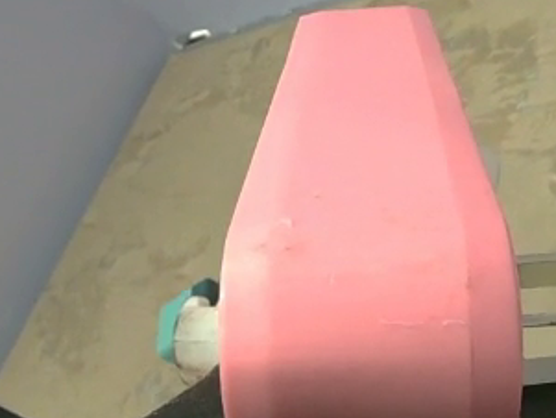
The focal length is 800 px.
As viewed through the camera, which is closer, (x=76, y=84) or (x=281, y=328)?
(x=281, y=328)

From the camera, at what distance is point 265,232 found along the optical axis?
0.084 metres

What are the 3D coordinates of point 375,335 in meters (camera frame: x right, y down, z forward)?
(0.010, 0.012, 0.077)

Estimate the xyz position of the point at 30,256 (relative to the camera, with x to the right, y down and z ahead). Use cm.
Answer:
(-21.7, 4.2, 75.1)

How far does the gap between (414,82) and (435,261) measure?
46 millimetres

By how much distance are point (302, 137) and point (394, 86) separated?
0.022 m

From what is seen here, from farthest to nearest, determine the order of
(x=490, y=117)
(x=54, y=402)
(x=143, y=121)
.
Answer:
(x=143, y=121), (x=54, y=402), (x=490, y=117)

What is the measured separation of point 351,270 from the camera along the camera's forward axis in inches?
3.13

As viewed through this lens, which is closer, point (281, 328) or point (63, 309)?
point (281, 328)

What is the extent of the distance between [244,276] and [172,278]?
52.7 centimetres

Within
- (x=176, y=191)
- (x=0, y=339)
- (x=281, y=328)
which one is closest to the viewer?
(x=281, y=328)

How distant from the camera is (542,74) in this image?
1.489ft

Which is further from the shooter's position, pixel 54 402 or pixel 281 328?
pixel 54 402

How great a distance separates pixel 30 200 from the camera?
2.482 feet

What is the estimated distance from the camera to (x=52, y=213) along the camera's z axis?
769 millimetres

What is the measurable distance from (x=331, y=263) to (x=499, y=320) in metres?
0.018

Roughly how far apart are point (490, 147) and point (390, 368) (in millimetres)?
393

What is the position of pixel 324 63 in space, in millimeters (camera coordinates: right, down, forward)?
(8, -23, 129)

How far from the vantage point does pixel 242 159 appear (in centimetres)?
62.9

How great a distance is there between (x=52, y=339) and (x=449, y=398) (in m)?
0.629

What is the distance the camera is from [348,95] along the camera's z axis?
11.6cm

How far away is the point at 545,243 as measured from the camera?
0.389m

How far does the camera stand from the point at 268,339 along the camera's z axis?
79 mm
